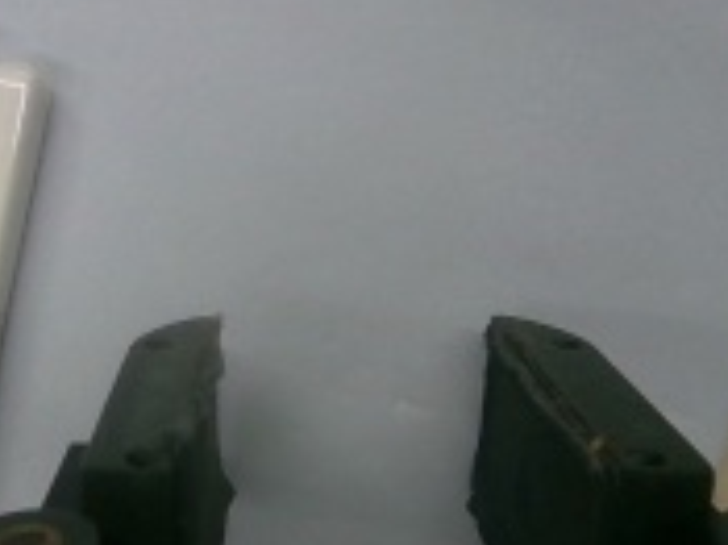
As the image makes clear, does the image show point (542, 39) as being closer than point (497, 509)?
No

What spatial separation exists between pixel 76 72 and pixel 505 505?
77mm

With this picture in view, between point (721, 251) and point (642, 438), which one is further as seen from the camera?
point (721, 251)

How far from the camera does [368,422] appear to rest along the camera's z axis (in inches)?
4.37

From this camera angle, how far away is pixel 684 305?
0.11 m

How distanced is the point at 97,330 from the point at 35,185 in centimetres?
2.1

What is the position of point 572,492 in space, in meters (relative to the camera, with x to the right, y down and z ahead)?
(0.017, 0.018, 0.074)

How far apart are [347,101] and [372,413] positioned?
0.04m

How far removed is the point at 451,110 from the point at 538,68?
12 mm

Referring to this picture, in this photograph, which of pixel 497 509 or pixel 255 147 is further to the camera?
pixel 255 147

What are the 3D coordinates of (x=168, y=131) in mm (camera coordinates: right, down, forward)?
(-25, -18, 116)

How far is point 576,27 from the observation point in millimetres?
118

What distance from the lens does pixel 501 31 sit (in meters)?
0.12

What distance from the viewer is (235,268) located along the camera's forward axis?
0.372 ft

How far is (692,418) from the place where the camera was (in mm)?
111

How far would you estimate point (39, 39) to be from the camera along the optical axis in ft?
0.39

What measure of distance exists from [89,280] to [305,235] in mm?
28

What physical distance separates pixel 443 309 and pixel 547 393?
0.03m

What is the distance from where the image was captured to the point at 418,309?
113 mm

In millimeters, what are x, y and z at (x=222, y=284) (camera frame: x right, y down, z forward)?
(-18, 2, 113)

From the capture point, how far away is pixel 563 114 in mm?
116
